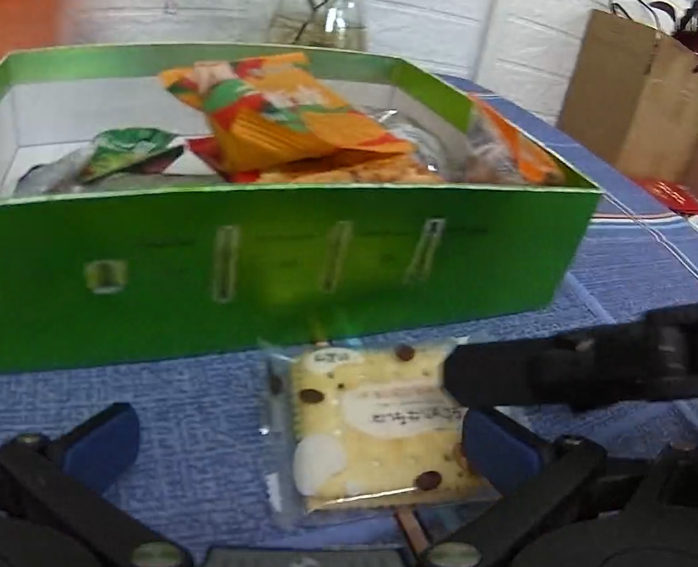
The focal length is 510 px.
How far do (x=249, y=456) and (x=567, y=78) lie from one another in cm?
85.4

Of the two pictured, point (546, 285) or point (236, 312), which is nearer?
point (236, 312)

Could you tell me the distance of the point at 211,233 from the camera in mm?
147

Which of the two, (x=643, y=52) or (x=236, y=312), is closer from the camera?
(x=236, y=312)

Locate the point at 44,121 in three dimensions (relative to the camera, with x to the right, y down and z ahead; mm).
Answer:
(-197, -107, 276)

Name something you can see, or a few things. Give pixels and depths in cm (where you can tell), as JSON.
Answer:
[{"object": "clear-wrapped cracker packet", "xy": [373, 432]}, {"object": "green pouch", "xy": [130, 153], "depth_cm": 24.0}, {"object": "glass vase", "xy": [325, 17]}, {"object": "brown paper bag", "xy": [632, 92], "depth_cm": 66.7}, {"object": "green box", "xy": [238, 276], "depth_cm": 16.1}]

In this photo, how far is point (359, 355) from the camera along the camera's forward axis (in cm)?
17.5

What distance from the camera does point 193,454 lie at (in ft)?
0.481

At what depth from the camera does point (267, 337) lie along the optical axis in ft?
0.606

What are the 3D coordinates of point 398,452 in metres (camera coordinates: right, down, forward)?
(0.016, 0.052, 0.149)

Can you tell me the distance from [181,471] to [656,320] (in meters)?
0.135

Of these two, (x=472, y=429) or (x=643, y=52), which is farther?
(x=643, y=52)

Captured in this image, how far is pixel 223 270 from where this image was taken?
157mm

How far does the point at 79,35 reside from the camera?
469mm

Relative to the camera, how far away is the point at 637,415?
0.198m

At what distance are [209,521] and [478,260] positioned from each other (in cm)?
14.0

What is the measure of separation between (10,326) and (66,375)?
0.028m

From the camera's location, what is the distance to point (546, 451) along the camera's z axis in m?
0.098
